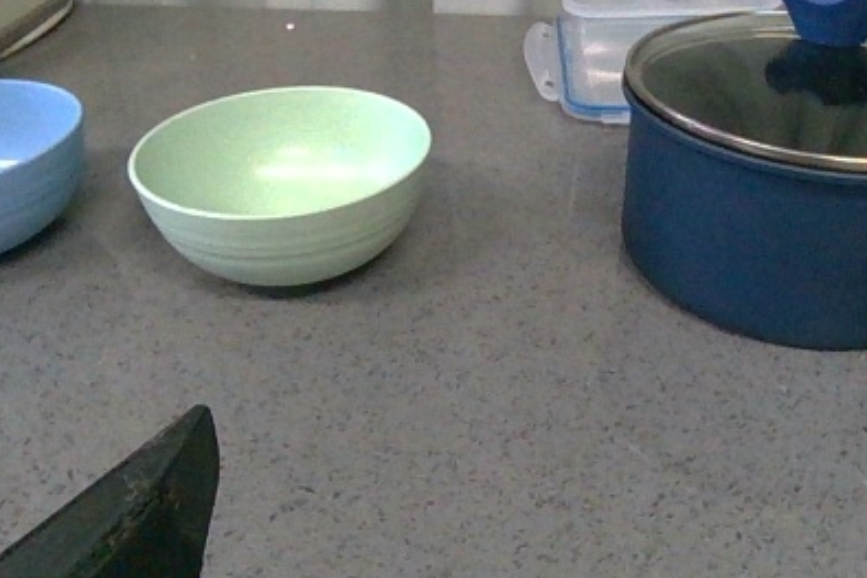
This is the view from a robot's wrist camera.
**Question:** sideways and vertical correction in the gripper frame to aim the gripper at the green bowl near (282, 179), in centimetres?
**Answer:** left by 11.4 cm and down by 12.9 cm

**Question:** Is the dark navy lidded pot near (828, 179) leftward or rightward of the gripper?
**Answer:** right

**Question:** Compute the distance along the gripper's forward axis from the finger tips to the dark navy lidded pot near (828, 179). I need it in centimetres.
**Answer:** 19.9 cm

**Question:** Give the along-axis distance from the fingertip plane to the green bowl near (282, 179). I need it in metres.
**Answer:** 0.323 m

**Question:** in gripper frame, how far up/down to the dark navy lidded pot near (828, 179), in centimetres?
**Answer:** down by 6.6 cm

